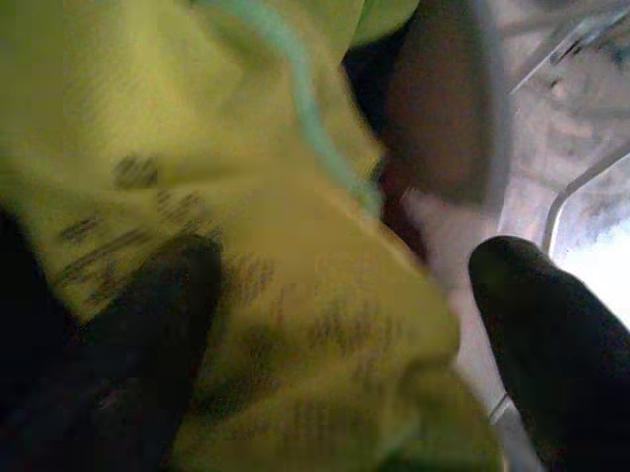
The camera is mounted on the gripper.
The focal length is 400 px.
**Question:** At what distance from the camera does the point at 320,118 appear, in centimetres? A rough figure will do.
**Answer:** It's about 15 cm away.

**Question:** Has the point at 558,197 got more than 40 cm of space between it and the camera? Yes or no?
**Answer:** yes

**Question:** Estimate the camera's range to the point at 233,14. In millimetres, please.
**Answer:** I'd estimate 115 mm.

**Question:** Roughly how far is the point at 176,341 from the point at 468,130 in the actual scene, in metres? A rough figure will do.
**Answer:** I get 0.17 m.

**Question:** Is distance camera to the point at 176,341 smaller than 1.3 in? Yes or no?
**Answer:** no

